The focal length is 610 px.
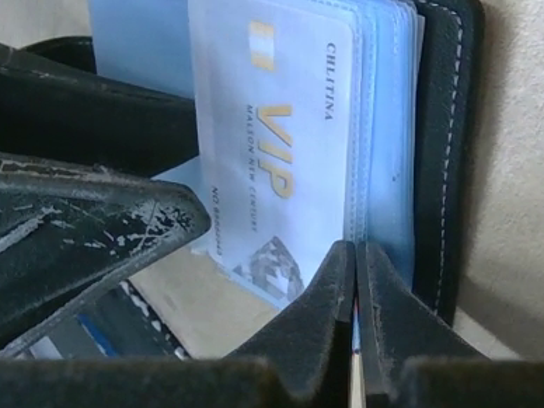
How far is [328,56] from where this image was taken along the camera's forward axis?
0.13 m

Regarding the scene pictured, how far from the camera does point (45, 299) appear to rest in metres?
0.16

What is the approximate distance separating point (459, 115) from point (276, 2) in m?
0.05

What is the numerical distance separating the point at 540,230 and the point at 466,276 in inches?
0.96

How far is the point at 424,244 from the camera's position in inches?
5.38

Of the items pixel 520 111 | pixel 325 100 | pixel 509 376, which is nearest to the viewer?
pixel 509 376

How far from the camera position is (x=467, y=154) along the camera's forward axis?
12.3 centimetres

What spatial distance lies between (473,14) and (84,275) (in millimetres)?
107

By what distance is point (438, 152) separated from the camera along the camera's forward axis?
0.406ft

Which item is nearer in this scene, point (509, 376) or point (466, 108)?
point (509, 376)

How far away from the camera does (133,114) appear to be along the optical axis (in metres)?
0.18

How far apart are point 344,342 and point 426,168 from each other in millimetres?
56

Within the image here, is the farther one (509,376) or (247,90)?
(247,90)

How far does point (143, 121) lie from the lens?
0.595 ft

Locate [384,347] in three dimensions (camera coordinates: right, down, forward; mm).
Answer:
(16, 19, 82)

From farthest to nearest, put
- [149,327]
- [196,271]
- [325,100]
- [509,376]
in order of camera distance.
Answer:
[149,327] > [196,271] > [325,100] > [509,376]

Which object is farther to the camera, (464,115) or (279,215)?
(279,215)

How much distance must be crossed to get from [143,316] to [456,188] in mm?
203

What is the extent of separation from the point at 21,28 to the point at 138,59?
0.13m

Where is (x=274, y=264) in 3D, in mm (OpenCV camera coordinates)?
(1, 17, 174)

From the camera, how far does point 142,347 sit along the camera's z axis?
1.015 feet

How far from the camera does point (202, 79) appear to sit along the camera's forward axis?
167mm

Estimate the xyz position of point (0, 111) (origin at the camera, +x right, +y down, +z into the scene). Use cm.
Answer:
(-7.4, -2.6, 18.0)
